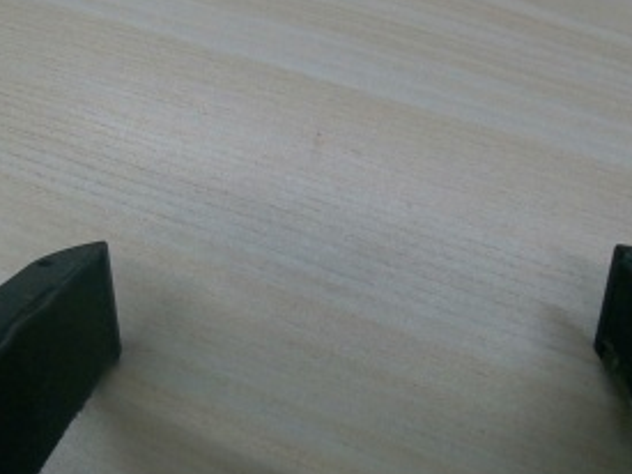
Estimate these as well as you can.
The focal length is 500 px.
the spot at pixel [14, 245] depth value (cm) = 11.0
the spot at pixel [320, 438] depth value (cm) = 9.5
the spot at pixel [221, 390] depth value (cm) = 9.8
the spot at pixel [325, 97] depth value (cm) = 12.8
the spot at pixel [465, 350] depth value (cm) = 10.2
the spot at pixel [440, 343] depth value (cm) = 10.2
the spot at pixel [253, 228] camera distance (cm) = 11.2
